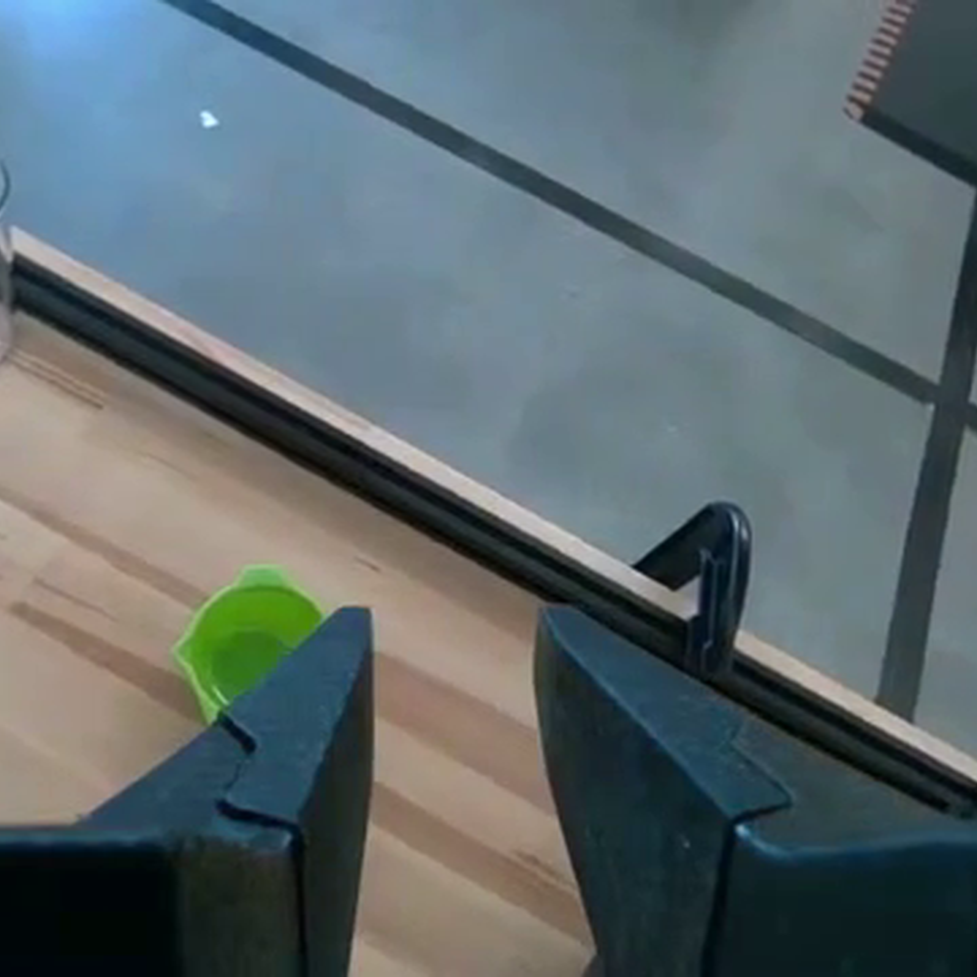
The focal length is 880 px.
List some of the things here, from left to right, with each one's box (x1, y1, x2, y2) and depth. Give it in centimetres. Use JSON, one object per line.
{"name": "green cup", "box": [174, 564, 323, 722], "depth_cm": 40.0}
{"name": "black clamp", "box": [635, 502, 752, 678], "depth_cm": 46.7}

